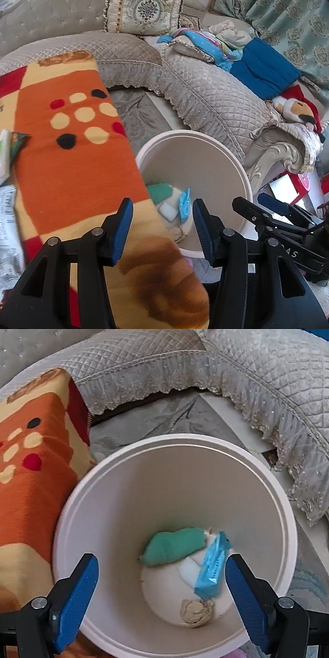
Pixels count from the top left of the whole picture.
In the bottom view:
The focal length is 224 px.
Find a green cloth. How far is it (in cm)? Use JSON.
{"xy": [174, 546], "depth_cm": 42.5}
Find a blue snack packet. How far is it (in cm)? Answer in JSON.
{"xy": [212, 566], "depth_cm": 39.0}
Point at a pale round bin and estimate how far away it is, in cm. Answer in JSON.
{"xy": [70, 519], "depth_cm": 25.7}
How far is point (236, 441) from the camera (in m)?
0.83
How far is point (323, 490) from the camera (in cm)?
42.0
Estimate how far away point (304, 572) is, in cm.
48.9
